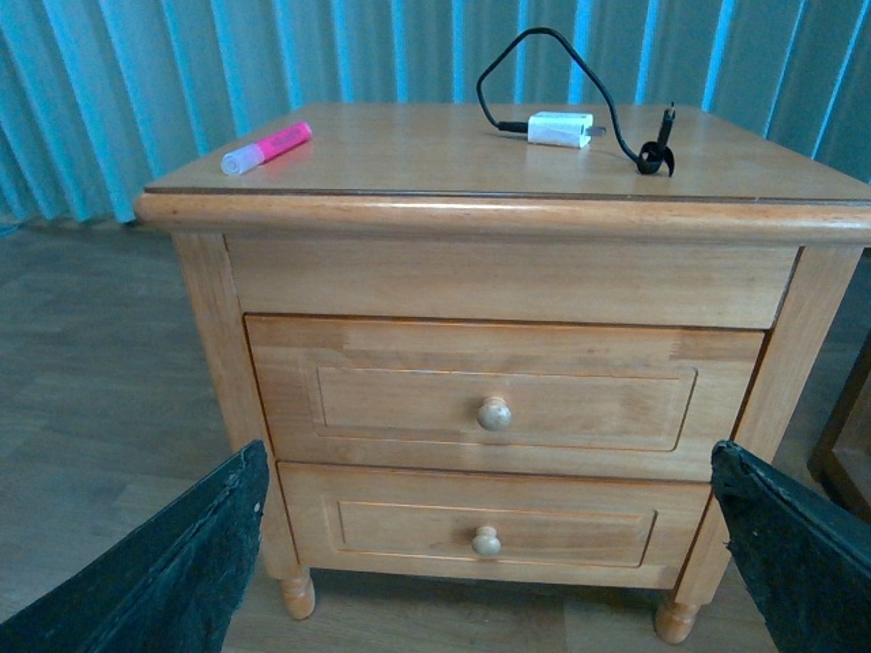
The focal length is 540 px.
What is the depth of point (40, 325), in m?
1.181
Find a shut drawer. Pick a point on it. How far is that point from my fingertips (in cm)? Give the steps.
Where the fingertips would meet: pixel (478, 454), depth ≈ 10.0 cm
Shut drawer: pixel (497, 400), depth ≈ 40.5 cm
Forward = object depth - fingertip depth = 40.5 - 10.0 = 30.5 cm
Right of the fingertips ≈ 3.8 cm
Down from the fingertips ≈ 2.8 cm
Distance = √(forward² + right² + down²) = √(30.5² + 3.8² + 2.8²) = 30.9 cm
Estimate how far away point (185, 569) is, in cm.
7.1
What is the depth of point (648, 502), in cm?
45.6
